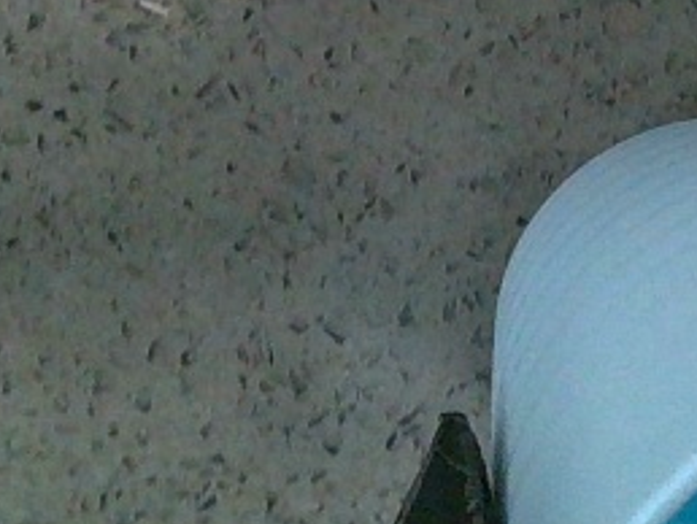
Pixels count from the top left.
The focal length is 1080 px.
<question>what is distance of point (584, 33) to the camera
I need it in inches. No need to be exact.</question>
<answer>6</answer>
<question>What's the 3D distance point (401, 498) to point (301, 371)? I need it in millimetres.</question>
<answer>22</answer>
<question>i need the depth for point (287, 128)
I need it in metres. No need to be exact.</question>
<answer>0.14</answer>
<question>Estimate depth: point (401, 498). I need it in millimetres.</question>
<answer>148</answer>
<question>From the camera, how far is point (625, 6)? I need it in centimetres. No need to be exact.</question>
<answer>15</answer>
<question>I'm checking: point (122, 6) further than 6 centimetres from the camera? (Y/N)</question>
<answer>Y</answer>
